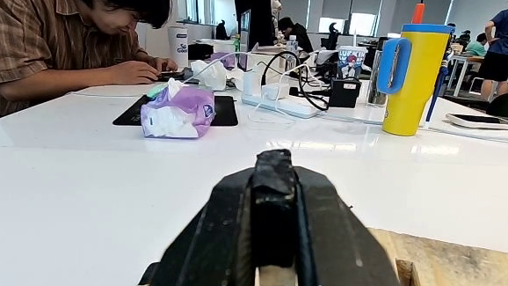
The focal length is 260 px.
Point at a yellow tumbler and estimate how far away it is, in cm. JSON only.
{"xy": [421, 44], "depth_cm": 48.0}
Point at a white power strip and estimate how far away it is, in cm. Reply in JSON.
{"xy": [294, 106], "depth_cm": 60.3}
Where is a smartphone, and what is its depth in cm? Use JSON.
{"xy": [470, 121], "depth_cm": 57.0}
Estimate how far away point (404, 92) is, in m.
0.510
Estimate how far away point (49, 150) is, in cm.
38.0
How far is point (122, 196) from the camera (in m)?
0.287
